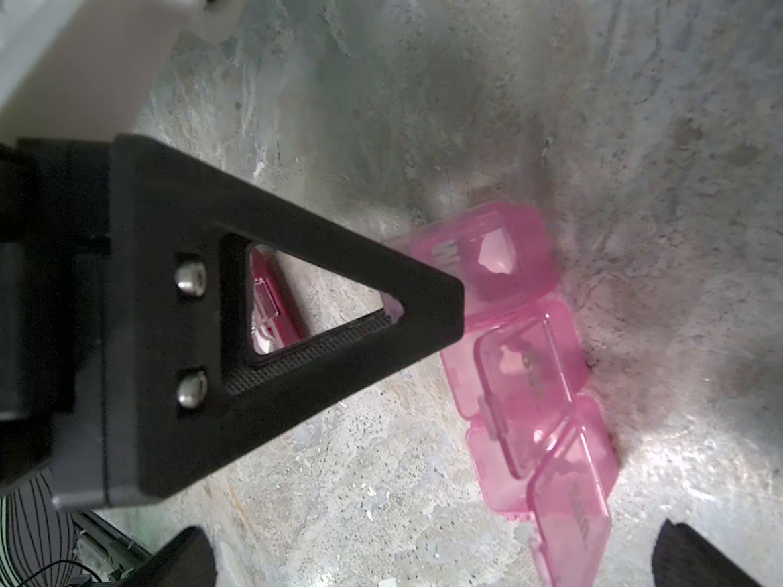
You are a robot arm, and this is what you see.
end effector tip to the pink lid at 574,467 distance - 2.2 inches
